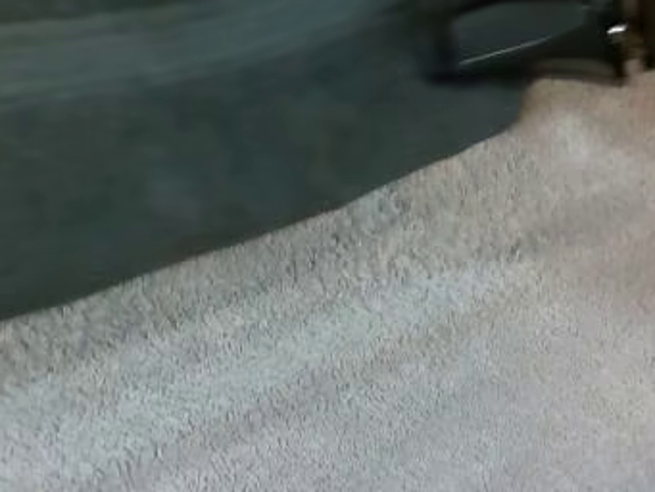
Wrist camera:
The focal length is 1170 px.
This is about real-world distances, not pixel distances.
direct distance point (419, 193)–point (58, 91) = 151 mm
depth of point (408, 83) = 476 mm
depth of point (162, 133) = 404 mm
